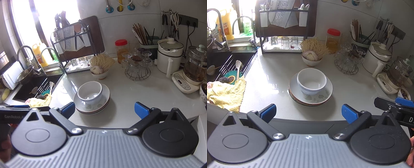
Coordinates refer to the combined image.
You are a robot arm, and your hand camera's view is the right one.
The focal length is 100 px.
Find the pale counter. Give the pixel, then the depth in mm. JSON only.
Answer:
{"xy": [358, 90], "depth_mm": 530}

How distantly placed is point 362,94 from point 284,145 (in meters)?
0.551

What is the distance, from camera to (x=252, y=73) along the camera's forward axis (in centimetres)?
51.1

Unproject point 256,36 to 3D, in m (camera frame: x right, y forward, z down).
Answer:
(-0.383, 0.613, -0.337)

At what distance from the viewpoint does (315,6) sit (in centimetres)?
53.4

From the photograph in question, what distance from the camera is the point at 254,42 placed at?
639 millimetres

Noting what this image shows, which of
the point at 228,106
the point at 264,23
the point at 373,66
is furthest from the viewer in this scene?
the point at 373,66

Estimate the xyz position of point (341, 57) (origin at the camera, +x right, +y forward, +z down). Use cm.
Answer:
(18.0, 57.0, -15.2)

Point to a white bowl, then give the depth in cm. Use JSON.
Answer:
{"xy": [311, 81], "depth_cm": 49.7}

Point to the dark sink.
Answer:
(214, 62)

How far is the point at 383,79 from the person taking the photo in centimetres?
58.0

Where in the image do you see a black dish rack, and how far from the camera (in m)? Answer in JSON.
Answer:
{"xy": [284, 28], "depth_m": 0.546}

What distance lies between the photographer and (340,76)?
0.585 metres

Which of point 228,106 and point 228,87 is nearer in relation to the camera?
point 228,106

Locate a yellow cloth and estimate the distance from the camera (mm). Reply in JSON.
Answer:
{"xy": [226, 93], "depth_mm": 393}

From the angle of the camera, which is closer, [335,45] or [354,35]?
[354,35]

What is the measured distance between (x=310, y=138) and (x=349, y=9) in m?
0.792

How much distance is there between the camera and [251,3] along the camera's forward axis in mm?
562

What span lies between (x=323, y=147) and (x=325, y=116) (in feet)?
1.250

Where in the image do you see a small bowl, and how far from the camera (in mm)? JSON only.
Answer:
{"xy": [312, 60], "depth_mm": 538}

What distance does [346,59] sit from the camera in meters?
0.554

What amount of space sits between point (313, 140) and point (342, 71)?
599 mm

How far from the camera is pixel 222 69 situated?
0.535 m
